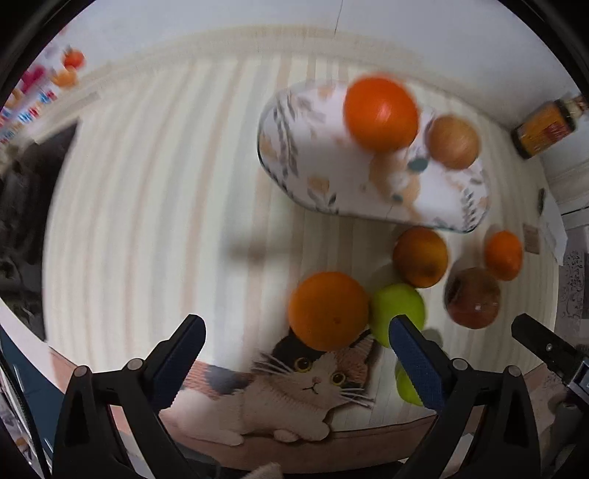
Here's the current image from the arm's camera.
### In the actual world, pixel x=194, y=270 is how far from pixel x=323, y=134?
190 millimeters

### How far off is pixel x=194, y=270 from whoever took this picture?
202 millimeters

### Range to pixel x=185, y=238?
205 millimeters

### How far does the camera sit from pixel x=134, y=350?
188 millimeters

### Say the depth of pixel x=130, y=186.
208 millimeters

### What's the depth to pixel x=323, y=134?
215 millimeters

